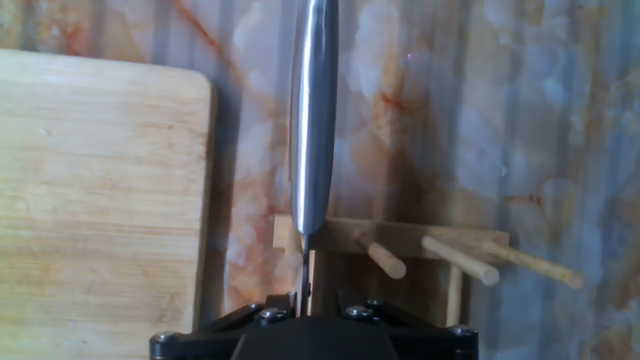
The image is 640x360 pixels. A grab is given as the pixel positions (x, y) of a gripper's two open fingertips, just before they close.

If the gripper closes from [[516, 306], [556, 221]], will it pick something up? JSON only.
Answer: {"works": true}

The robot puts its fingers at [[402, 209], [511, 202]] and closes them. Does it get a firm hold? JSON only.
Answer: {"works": false, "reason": "misses"}

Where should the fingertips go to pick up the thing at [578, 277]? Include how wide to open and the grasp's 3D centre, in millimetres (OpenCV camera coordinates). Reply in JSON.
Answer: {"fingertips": [[522, 288], [543, 237]], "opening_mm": 30, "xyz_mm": [117, 48, 252]}

